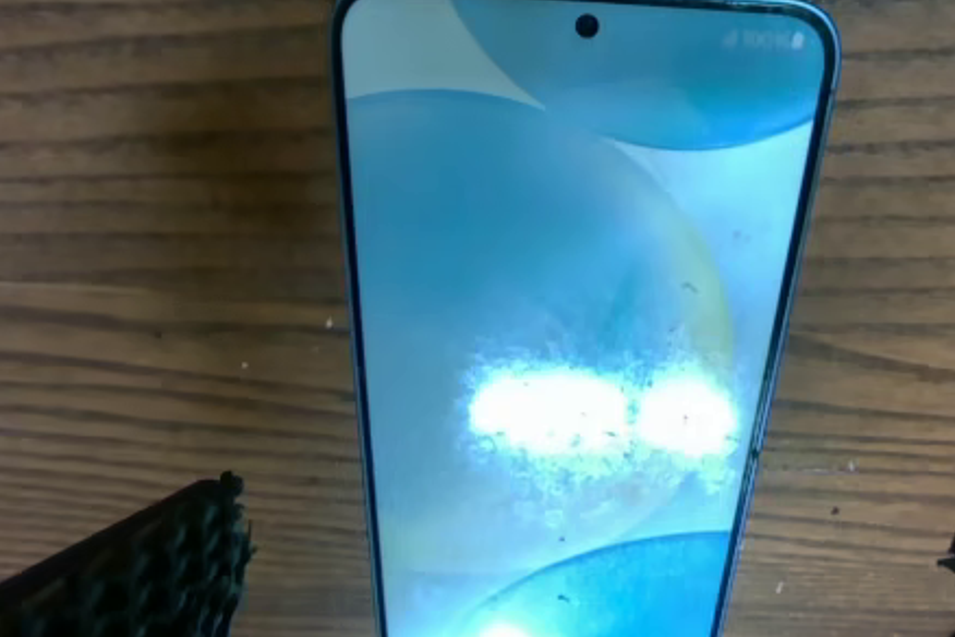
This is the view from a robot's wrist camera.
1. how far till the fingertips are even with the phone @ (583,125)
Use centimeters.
About 3.6 centimeters.
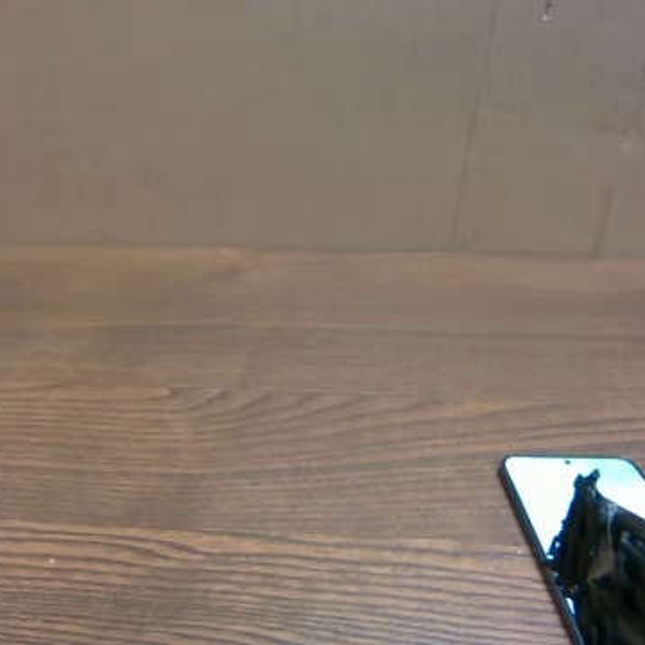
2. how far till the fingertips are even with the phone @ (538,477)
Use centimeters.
About 18.1 centimeters.
